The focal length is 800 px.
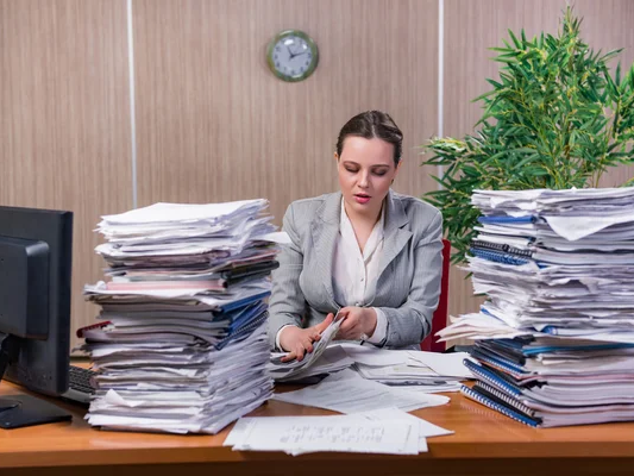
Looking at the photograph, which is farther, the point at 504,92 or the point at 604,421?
the point at 504,92

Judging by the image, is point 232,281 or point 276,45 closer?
point 232,281

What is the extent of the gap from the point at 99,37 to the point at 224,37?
756mm

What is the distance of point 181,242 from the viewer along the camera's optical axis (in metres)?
1.44

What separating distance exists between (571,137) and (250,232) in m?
2.53

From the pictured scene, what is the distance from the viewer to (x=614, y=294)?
1479mm

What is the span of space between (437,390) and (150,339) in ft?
2.12

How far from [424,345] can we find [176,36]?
301 cm

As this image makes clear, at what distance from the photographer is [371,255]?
2490mm

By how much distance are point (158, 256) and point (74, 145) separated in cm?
367

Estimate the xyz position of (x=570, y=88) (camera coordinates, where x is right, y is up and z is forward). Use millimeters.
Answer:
(1168, 688, 3693)

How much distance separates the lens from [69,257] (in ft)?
4.73

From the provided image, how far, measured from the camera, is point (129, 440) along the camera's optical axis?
54.6 inches

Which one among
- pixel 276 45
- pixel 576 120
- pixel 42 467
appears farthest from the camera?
pixel 276 45

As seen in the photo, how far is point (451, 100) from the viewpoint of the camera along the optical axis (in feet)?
16.3

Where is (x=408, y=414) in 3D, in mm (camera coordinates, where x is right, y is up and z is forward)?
(174, -336, 1519)

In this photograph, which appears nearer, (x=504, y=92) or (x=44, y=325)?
(x=44, y=325)

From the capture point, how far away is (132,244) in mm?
1458

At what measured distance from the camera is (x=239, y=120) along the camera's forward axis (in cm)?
490

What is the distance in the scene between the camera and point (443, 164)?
4524mm

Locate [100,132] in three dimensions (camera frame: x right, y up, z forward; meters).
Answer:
(-1.32, 0.64, 4.86)

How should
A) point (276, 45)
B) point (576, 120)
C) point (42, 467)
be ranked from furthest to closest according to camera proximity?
point (276, 45)
point (576, 120)
point (42, 467)

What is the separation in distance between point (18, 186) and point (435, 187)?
256cm
